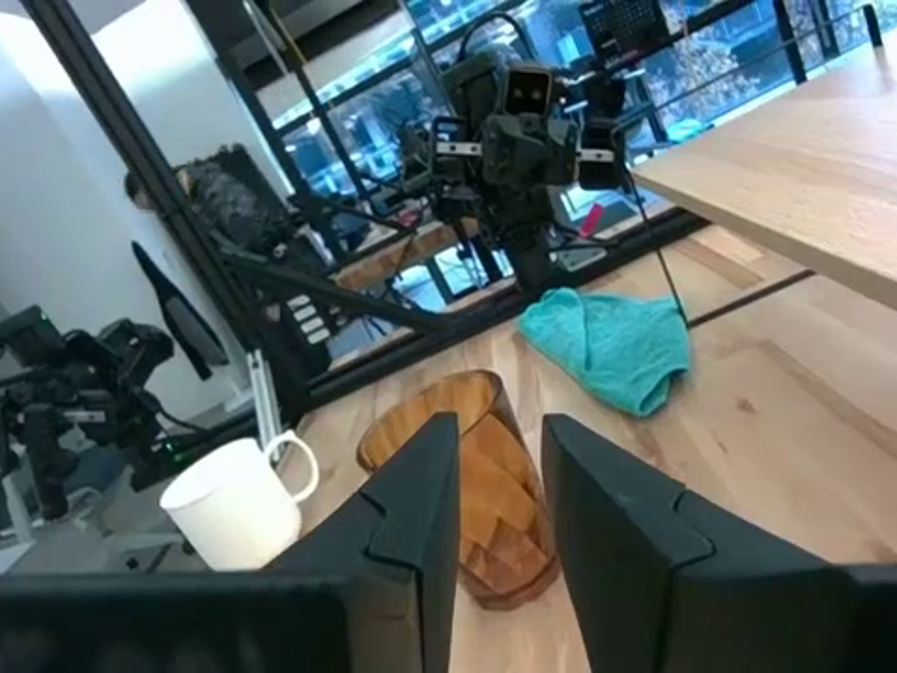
Operator: Forward distance along the gripper's axis, fingertips to the amber cup? No need to be exact.
Robot: 0.17 m.
Operator: Identify whether the end effector should move up or down in the wrist image to point at the amber cup.
Robot: Down.
